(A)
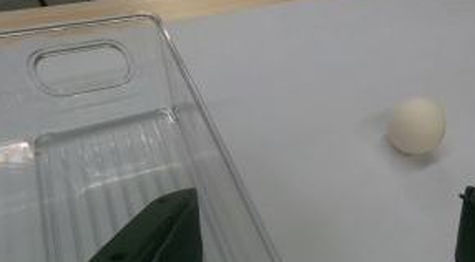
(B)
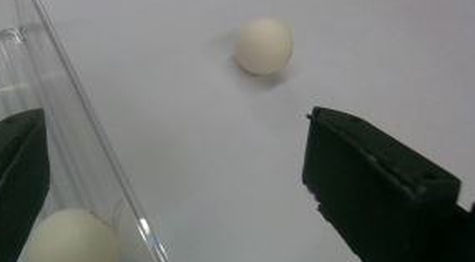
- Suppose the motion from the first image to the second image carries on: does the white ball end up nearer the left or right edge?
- left
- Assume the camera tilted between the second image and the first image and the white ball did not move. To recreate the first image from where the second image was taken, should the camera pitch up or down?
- up
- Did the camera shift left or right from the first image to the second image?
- right
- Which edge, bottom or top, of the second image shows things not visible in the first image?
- bottom
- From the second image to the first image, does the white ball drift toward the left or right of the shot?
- right
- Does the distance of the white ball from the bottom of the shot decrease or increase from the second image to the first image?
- decrease
